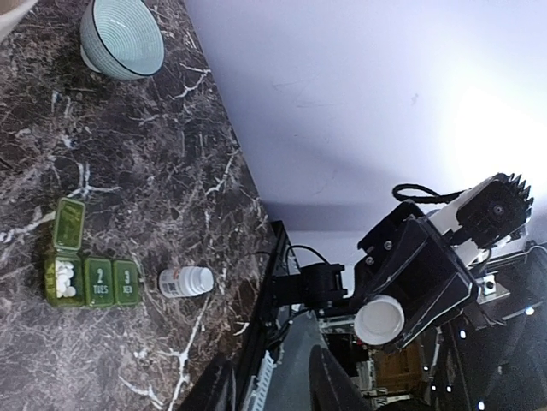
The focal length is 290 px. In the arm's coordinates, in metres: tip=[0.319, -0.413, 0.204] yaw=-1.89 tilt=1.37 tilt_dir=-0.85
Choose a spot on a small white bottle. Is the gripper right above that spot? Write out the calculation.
Small white bottle: at (186, 282)
Where the gripper would land: (33, 338)
Error right in the image ≈ 0.131 m
Error up in the image ≈ 0.092 m
Image right, in the arm's axes = (cos(yaw), sin(yaw)) = (cos(-1.89), sin(-1.89)) = (-0.314, -0.949)
Image up, in the arm's axes = (-sin(yaw), cos(yaw)) = (0.949, -0.314)
Move = error right · image right + error up · image up = 0.131 · (-0.314, -0.949) + 0.092 · (0.949, -0.314) = (0.046, -0.153) m
Goal = tip + move = (0.319, -0.413) + (0.046, -0.153) = (0.365, -0.566) m
Length of the move = √(0.046² + (-0.153)²) = 0.160 m
Lined up (within 0.02 m)? 0.160 ≥ 0.02, so no
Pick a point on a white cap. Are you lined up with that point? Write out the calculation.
White cap: at (379, 323)
Where the gripper would land: (33, 338)
Error right in the image ≈ 0.081 m
Error up in the image ≈ 0.023 m
Image right, in the arm's axes = (cos(yaw), sin(yaw)) = (cos(-1.89), sin(-1.89)) = (-0.314, -0.949)
Image up, in the arm's axes = (-sin(yaw), cos(yaw)) = (0.949, -0.314)
Move = error right · image right + error up · image up = 0.081 · (-0.314, -0.949) + 0.023 · (0.949, -0.314) = (-0.004, -0.084) m
Goal = tip + move = (0.319, -0.413) + (-0.004, -0.084) = (0.315, -0.497) m
Length of the move = √((-0.004)² + (-0.084)²) = 0.084 m
Lined up (within 0.02 m)? 0.084 ≥ 0.02, so no
